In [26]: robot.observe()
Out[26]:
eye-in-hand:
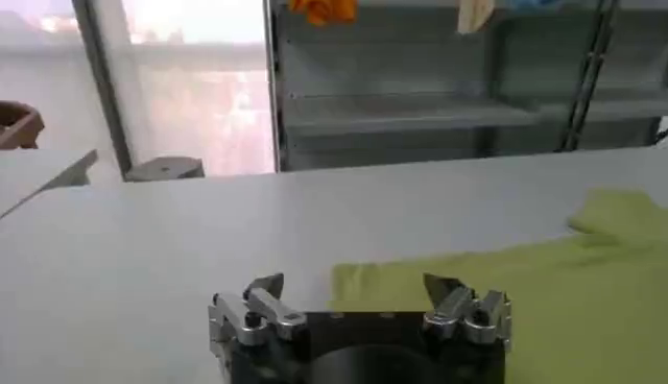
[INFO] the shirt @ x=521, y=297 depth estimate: 287 mm
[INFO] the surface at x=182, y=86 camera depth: 1472 mm
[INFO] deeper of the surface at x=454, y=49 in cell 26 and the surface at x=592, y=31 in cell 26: The surface at x=454, y=49 in cell 26
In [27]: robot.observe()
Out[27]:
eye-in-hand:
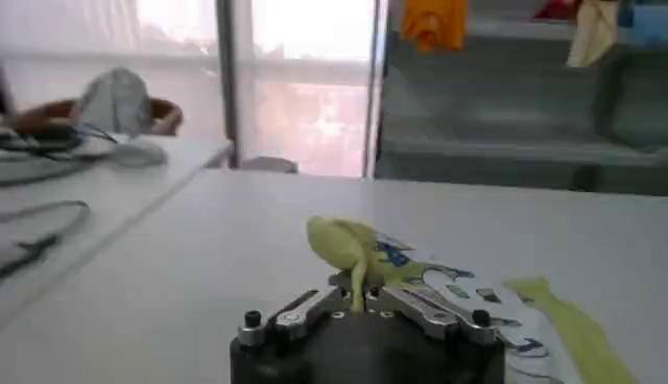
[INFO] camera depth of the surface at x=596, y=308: 324 mm
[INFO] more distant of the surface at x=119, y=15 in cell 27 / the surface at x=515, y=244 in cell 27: The surface at x=119, y=15 in cell 27
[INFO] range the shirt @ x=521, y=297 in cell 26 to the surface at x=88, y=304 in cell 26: 359 mm
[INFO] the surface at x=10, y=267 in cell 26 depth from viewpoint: 323 mm
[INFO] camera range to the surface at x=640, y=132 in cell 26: 1698 mm
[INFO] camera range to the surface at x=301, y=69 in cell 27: 1611 mm
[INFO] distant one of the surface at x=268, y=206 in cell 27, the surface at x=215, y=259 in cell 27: The surface at x=268, y=206 in cell 27
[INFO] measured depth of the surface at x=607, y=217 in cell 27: 512 mm
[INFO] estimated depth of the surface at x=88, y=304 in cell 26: 280 mm
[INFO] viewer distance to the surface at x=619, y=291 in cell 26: 292 mm
